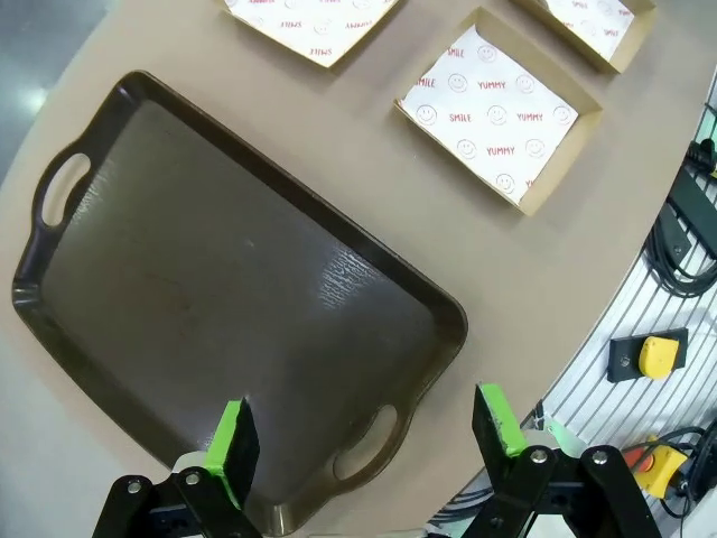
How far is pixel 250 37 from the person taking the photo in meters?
0.323

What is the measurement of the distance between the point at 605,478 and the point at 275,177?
11.63 inches

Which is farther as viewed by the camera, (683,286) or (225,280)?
(683,286)

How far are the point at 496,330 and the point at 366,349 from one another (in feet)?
0.372

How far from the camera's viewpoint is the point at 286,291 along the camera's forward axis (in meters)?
0.333

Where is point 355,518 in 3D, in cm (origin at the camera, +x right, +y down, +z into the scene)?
(-0.2, 23.9, 34.9)

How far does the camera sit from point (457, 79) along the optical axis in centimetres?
32.1

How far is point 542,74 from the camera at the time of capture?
1.030 ft

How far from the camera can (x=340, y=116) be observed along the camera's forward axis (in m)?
0.326

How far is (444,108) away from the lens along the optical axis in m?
0.319

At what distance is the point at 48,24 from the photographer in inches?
12.88

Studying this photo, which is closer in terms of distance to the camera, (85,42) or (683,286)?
(85,42)

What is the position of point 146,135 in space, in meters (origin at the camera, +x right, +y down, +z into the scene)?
(-0.197, -0.130, 0.328)

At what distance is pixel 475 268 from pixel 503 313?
47 millimetres

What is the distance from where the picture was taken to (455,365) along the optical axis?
0.337 metres

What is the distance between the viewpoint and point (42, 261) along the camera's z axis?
338 mm

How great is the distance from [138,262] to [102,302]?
0.060 metres

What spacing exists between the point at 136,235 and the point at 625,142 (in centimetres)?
47.4

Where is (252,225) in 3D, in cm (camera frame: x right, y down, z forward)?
(-8.8, -4.1, 33.0)

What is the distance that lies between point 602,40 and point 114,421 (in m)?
0.618

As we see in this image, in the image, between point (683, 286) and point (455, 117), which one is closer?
point (455, 117)
